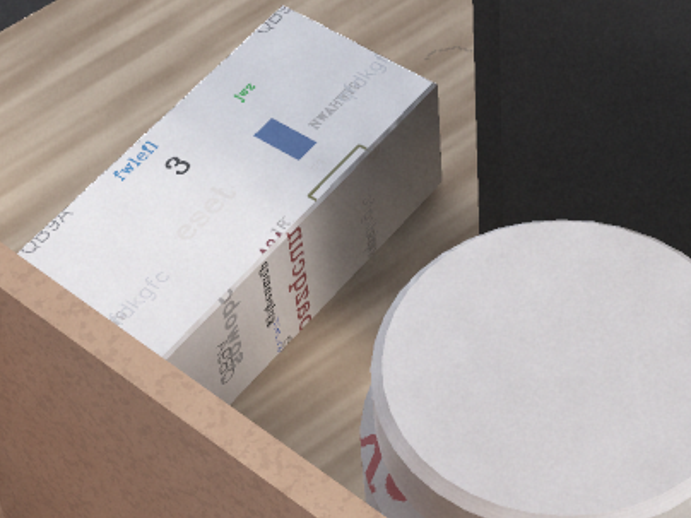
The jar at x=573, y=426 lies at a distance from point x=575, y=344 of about 1.7 cm.
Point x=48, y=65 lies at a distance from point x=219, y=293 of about 12.0 cm.
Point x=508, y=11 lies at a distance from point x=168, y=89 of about 17.8 cm.
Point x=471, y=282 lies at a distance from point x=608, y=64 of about 5.0 cm.
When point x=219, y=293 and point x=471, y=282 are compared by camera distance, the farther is point x=219, y=293.
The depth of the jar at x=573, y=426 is 38.4 cm.
